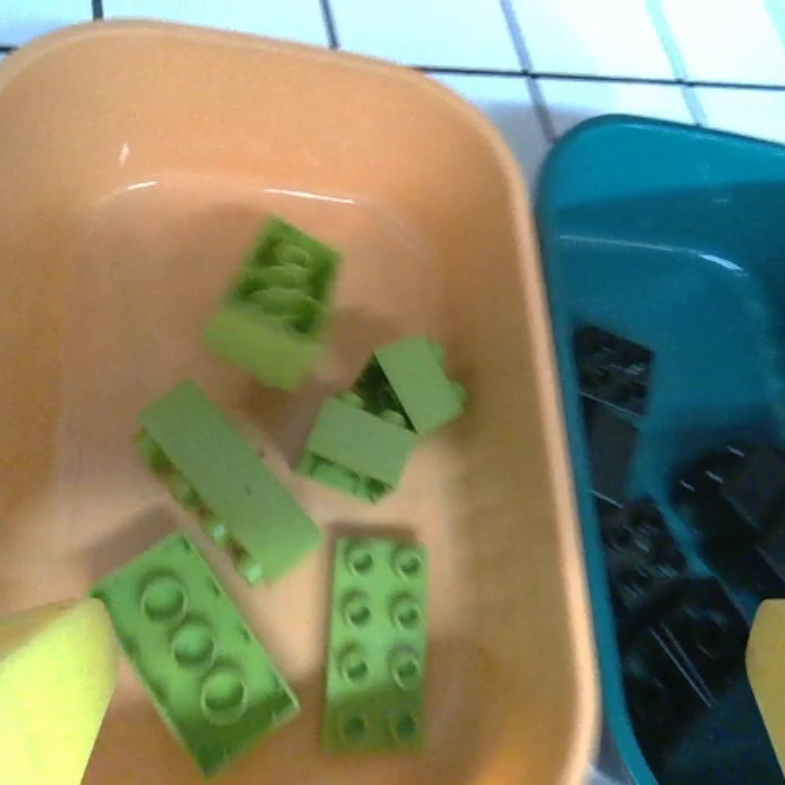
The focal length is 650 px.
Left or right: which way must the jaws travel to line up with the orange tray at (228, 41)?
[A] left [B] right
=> [A] left
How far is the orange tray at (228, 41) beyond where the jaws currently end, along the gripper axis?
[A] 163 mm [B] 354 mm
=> [A] 163 mm
